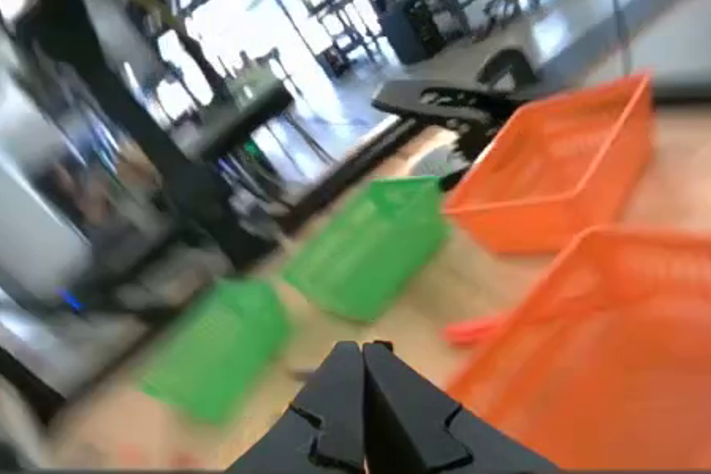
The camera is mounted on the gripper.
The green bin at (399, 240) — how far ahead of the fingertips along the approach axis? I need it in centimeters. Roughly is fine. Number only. 33
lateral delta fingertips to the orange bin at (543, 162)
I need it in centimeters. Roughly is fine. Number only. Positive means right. 19
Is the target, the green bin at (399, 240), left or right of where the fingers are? right
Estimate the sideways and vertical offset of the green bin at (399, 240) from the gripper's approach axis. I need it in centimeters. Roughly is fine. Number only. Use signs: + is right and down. [6, 7]
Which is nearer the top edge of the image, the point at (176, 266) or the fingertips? the point at (176, 266)
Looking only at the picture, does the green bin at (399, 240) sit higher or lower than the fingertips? higher
